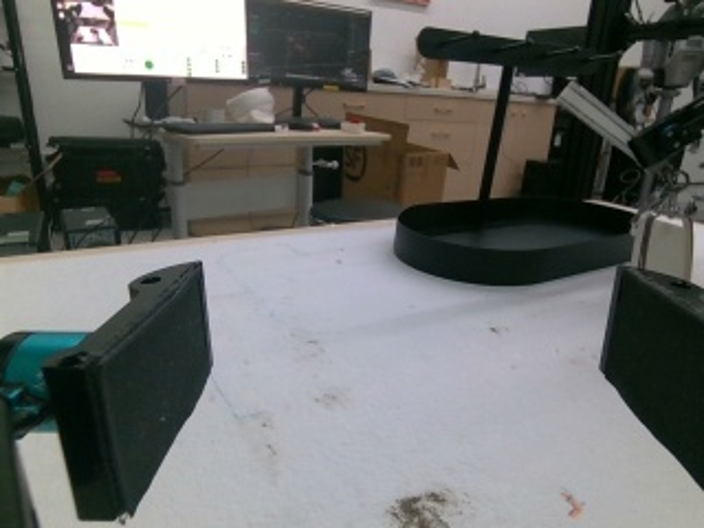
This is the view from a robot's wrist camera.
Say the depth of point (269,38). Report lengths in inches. 71.7 inches
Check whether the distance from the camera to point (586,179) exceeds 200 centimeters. No
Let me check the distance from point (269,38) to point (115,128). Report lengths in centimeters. 115.9 centimeters
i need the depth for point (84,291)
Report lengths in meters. 0.347 meters
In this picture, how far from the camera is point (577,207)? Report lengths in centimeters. 57.7 centimeters
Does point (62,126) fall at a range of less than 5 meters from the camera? Yes
